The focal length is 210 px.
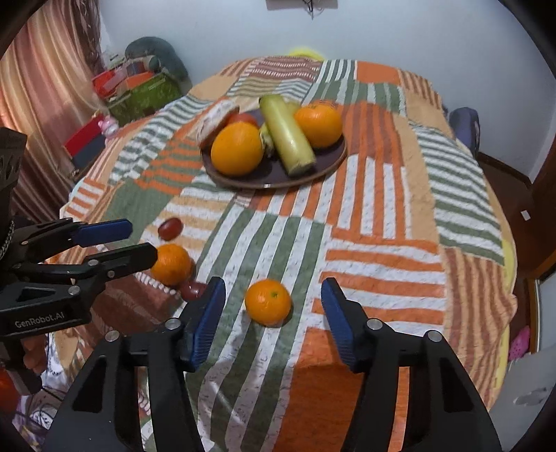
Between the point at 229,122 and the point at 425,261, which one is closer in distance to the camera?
the point at 425,261

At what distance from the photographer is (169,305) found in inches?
6.21

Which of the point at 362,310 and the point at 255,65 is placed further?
the point at 255,65

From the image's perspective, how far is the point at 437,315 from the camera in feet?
0.413

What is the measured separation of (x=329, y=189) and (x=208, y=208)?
13.1cm

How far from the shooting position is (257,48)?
3.298 ft

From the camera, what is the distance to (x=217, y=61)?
112.6cm

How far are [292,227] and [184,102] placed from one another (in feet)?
1.366

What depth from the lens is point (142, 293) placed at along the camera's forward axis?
16.4 centimetres

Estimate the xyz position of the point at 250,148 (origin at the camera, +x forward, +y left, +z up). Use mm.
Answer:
(209, 22, 84)

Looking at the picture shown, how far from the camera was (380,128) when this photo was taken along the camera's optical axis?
0.933 ft

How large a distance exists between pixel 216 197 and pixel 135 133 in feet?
0.993

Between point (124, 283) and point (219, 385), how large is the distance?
5.22 inches

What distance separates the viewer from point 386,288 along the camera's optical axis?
154mm

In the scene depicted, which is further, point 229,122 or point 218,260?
point 229,122

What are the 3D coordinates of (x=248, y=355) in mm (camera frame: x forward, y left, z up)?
(137, 17, -91)

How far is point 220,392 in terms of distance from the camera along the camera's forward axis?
10.1 cm

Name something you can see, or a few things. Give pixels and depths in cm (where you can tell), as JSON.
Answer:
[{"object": "small orange", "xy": [268, 302], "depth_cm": 14.0}, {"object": "dark plate", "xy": [271, 184], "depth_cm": 22.0}, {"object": "quilt", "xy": [365, 243], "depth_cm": 18.6}, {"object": "curtain", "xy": [42, 86]}, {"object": "loose orange", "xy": [170, 264], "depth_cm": 16.0}]
